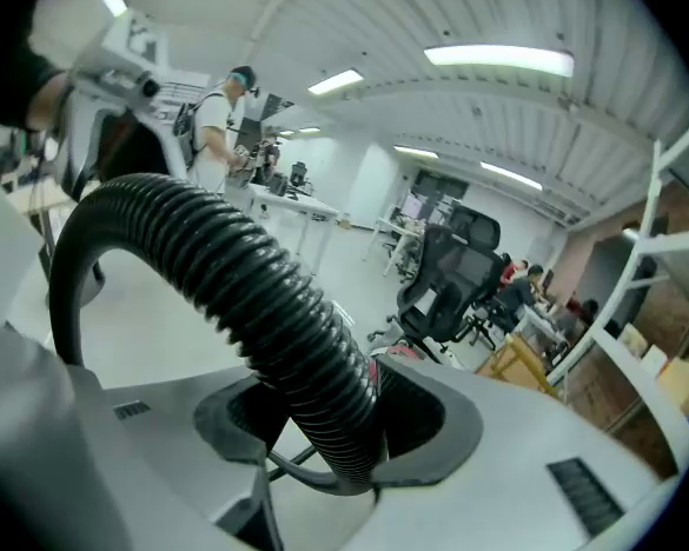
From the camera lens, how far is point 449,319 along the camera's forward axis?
3.371 ft

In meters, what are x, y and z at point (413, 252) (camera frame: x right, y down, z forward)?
(1.107, -0.360, 2.737)

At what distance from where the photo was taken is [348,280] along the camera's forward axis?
2235 millimetres

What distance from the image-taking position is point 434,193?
15.980ft

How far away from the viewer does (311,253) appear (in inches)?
99.68

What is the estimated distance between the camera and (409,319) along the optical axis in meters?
1.175

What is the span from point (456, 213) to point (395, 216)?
6.358 ft

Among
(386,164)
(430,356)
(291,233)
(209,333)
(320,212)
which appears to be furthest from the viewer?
(386,164)

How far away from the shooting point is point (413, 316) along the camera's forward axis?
3.768 ft

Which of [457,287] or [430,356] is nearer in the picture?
[457,287]

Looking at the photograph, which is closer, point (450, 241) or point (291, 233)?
point (450, 241)

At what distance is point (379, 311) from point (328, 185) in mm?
4194

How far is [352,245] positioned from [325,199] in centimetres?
212.7

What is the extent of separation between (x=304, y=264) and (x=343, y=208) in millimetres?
2978

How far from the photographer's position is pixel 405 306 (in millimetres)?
1196

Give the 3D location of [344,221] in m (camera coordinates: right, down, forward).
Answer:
(0.005, -1.473, 4.771)

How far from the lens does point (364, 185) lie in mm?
4494

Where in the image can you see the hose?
(270,313)
